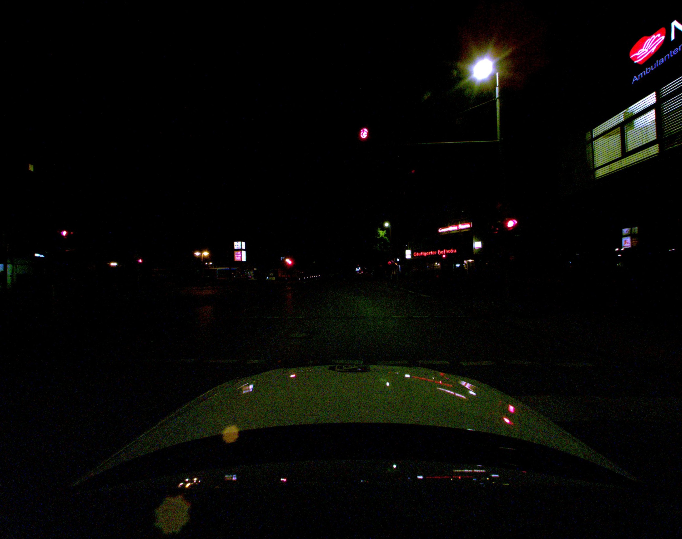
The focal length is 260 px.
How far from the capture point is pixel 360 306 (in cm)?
1065

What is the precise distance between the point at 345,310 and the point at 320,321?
207cm

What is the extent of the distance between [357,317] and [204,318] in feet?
17.0

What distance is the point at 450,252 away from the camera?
35.3 metres

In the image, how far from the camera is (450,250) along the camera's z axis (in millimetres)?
35197

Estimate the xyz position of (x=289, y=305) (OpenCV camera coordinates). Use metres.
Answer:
(-2.53, 1.66, 11.33)

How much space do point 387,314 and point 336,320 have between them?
2.05m

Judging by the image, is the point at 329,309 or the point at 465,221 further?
the point at 465,221

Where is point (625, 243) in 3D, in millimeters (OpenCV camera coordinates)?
(14655, -1281, 13382)

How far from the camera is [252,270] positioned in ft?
174

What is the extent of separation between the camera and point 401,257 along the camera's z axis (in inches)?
2018

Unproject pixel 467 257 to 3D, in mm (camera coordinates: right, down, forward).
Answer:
(17178, -1452, 35851)

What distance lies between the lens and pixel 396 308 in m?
10.1

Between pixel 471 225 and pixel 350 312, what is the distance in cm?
2941

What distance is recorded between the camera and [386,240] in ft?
129

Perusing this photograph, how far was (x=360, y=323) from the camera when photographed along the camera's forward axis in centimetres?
726

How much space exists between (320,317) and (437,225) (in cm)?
3295

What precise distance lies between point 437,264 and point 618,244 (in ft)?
85.8

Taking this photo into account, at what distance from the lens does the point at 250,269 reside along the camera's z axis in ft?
181
